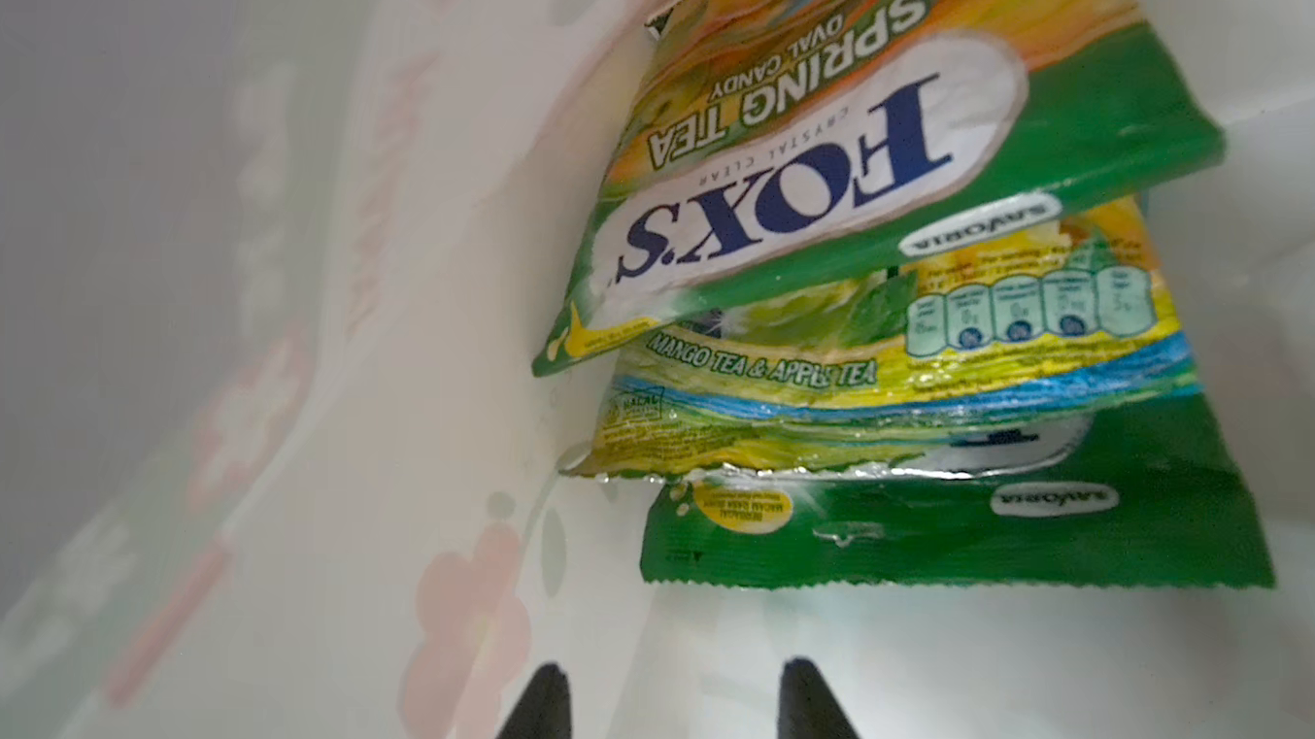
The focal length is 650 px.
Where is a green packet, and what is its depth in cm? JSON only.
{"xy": [1112, 500], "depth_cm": 13.5}
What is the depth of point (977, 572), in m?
0.144
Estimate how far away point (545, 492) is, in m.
0.171
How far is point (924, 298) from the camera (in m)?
0.137
